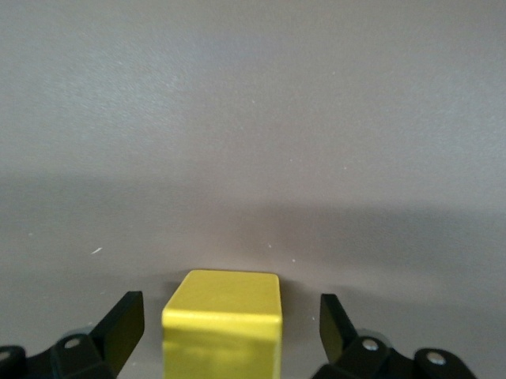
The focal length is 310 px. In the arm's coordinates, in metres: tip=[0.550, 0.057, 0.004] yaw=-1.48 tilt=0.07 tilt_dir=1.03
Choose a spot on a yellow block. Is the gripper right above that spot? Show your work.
Yellow block: pixel (222, 319)
Going straight down, the gripper lands at: (234, 301)
Error right in the picture ≈ -0.001 m
Error up in the picture ≈ 0.008 m, after correcting for the viewing angle (in raw pixels, the point is below the landing spot)
Picture right, in the arm's axes = (cos(yaw), sin(yaw)) = (cos(-1.48), sin(-1.48)) = (0.091, -0.996)
Picture up, in the arm's axes = (-sin(yaw), cos(yaw)) = (0.996, 0.091)
Move = error right × picture right + error up × picture up = -0.001 × (0.091, -0.996) + 0.008 × (0.996, 0.091) = (0.008, 0.002) m
New position = tip + move = (0.550, 0.057) + (0.008, 0.002) = (0.558, 0.059) m
Length of the move = √(0.008² + 0.002²) = 0.008 m
Lined up (within 0.02 m)? 0.008 < 0.02, so yes
